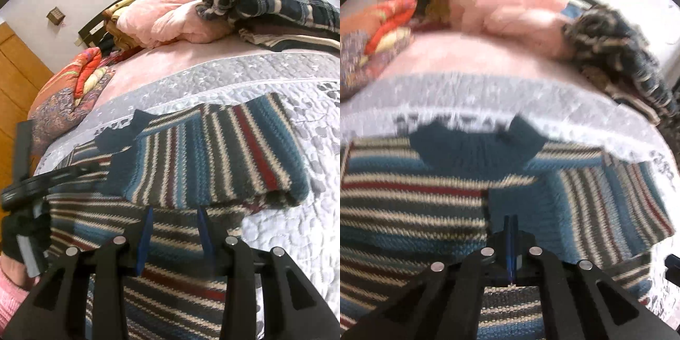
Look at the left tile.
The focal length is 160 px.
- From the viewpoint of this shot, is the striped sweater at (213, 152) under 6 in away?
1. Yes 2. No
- 2
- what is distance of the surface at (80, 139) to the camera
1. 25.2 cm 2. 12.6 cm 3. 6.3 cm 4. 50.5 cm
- 4
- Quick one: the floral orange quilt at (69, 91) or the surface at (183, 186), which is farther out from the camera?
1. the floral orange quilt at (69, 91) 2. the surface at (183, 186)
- 1
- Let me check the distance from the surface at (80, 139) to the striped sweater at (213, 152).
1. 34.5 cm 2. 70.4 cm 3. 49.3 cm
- 3
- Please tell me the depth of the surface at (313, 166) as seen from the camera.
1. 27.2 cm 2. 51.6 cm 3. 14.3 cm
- 3
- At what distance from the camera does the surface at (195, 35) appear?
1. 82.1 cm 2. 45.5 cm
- 2
